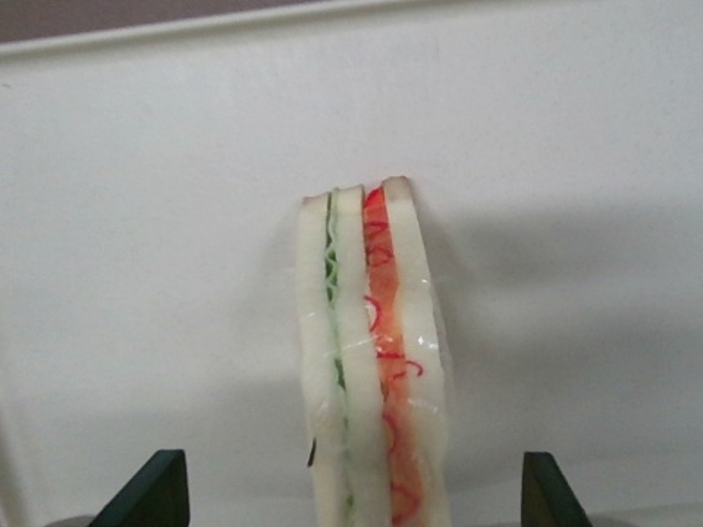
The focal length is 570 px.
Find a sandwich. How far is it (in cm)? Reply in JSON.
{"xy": [372, 375], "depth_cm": 19.2}
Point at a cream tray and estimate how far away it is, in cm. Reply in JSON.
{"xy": [633, 138], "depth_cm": 23.9}
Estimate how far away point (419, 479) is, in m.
0.178
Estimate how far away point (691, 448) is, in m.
0.274
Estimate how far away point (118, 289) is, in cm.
25.3
